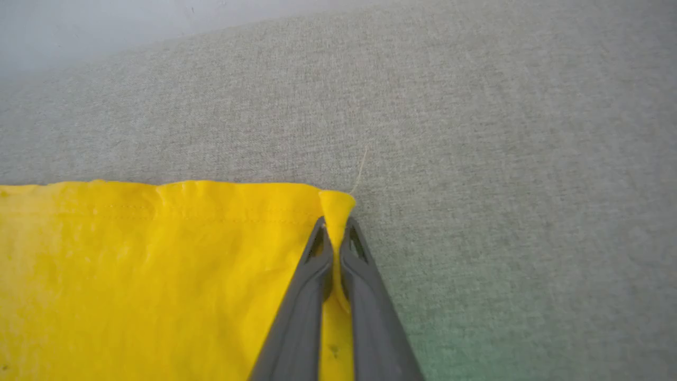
> What's the range from the camera to the hem at 240,200 in centimetres?
12.5 centimetres
> Give me the depth of the surface at 97,286. (in centimetres)
11.7 centimetres
> Give me the depth of the pale wall at 159,21. (in centimetres)
26.5 centimetres
> Please tell me whether the surface at 487,364 or the surface at 238,34 is farther from the camera.
the surface at 238,34
> Let me know the depth of the surface at 256,112. (in centimetres)
14.7 centimetres
> What's the length of the vector from the pale wall at 159,21 to the shirt at 159,264 in centimetres?
27.8 centimetres
> how far away is the shirt at 159,264 from the camera in this shot
(in centimetres)
11.7 centimetres
> Judge whether the surface at 412,33 lies more than 7 centimetres away from the camera. (Y/N)
Y
